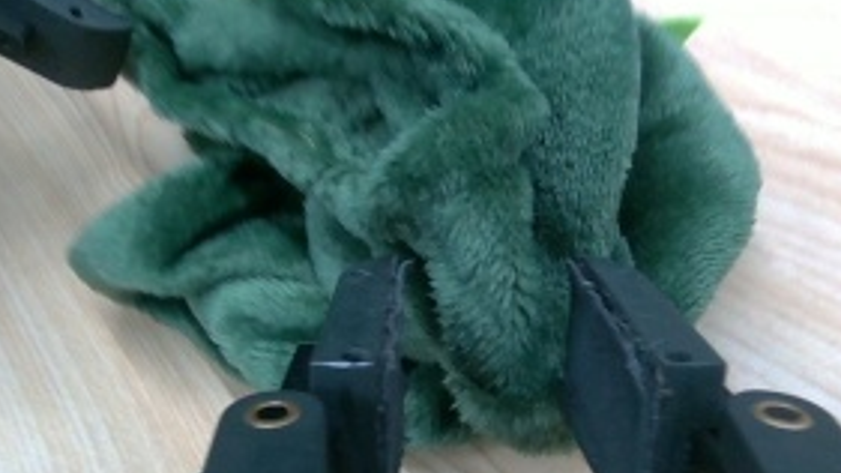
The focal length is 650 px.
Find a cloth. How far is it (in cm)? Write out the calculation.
Location: (414, 79)
Edge pixels: (194, 151), (755, 194)
Span in the image = √((755 - 194)² + (194 - 151)²) = 563 px
Actual span ≈ 11.7 cm
Depth = focal length × actual span / span in the image = 650 × 11.7 / 563 = 13.5 cm
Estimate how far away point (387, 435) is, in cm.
7.4
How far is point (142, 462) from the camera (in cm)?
15.6
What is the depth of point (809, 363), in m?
0.144
